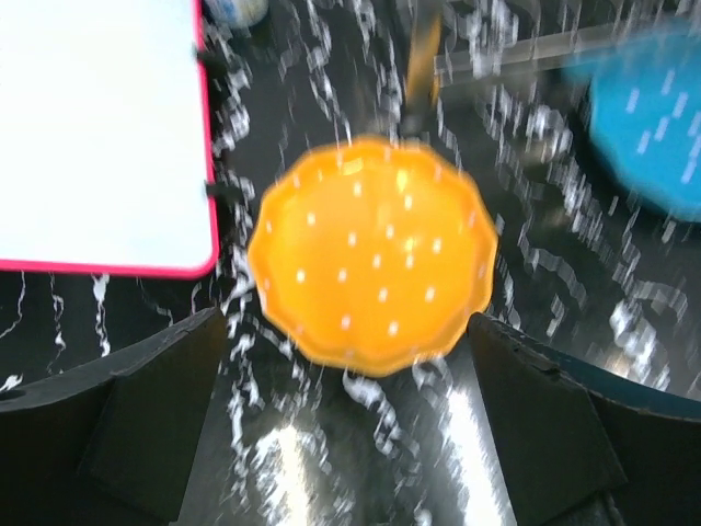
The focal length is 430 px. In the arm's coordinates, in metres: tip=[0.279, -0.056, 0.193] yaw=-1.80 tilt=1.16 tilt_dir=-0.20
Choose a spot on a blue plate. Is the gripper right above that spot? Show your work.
Blue plate: pixel (646, 81)
Where the gripper would land: (360, 360)
Gap right in the picture ≈ 0.264 m
Gap up in the picture ≈ 0.258 m
Picture right, in the arm's axes = (cos(yaw), sin(yaw)) = (cos(-1.80), sin(-1.80)) = (-0.227, -0.974)
Picture up, in the arm's axes = (-sin(yaw), cos(yaw)) = (0.974, -0.227)
Move = gap right · picture right + gap up · picture up = 0.264 · (-0.227, -0.974) + 0.258 · (0.974, -0.227) = (0.191, -0.316) m
New position = tip + move = (0.279, -0.056) + (0.191, -0.316) = (0.470, -0.372) m
Length of the move = √(0.191² + (-0.316)²) = 0.369 m
Lined up (within 0.02 m)? 0.369 ≥ 0.02, so no
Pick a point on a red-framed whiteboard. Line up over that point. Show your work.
Red-framed whiteboard: pixel (105, 145)
Where the gripper would land: (360, 360)
Gap right in the picture ≈ -0.190 m
Gap up in the picture ≈ 0.151 m
Picture right, in the arm's axes = (cos(yaw), sin(yaw)) = (cos(-1.80), sin(-1.80)) = (-0.227, -0.974)
Picture up, in the arm's axes = (-sin(yaw), cos(yaw)) = (0.974, -0.227)
Move = gap right · picture right + gap up · picture up = -0.190 · (-0.227, -0.974) + 0.151 · (0.974, -0.227) = (0.190, 0.151) m
New position = tip + move = (0.279, -0.056) + (0.190, 0.151) = (0.469, 0.095) m
Length of the move = √(0.190² + 0.151²) = 0.243 m
Lined up before the move (within 0.02 m)? 0.243 ≥ 0.02, so no
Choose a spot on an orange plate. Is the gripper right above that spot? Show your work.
Orange plate: pixel (374, 247)
Where the gripper would land: (360, 360)
Gap right in the picture ≈ 0.010 m
Gap up in the picture ≈ 0.093 m
Picture right, in the arm's axes = (cos(yaw), sin(yaw)) = (cos(-1.80), sin(-1.80)) = (-0.227, -0.974)
Picture up, in the arm's axes = (-sin(yaw), cos(yaw)) = (0.974, -0.227)
Move = gap right · picture right + gap up · picture up = 0.010 · (-0.227, -0.974) + 0.093 · (0.974, -0.227) = (0.088, -0.031) m
New position = tip + move = (0.279, -0.056) + (0.088, -0.031) = (0.367, -0.087) m
Length of the move = √(0.088² + (-0.031)²) = 0.093 m
Lined up (within 0.02 m)? 0.093 ≥ 0.02, so no
